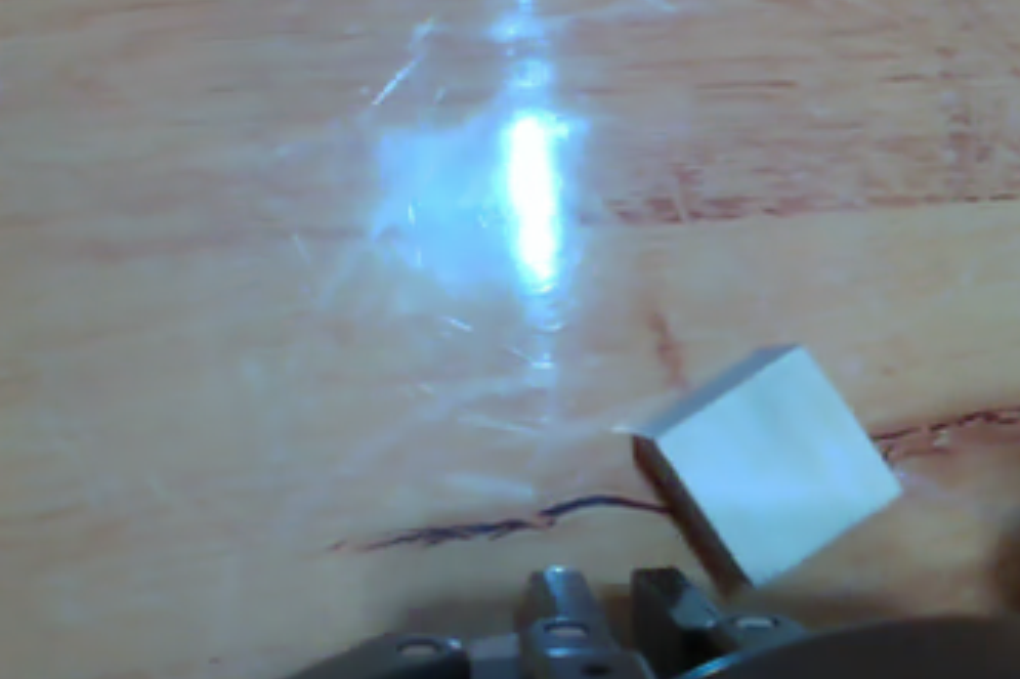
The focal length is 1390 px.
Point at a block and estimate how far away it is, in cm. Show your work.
Position in the image: (766, 465)
Opposite edges: (710, 385), (819, 549)
Apparent size = √((819 - 710)² + (549 - 385)²) = 197 px
Physical size ≈ 3.2 cm
Depth = focal length · physical size / apparent size = 1390 · 3.2 / 197 = 22.6 cm
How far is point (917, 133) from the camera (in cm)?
26.5
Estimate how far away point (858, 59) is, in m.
0.267
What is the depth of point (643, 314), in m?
0.266
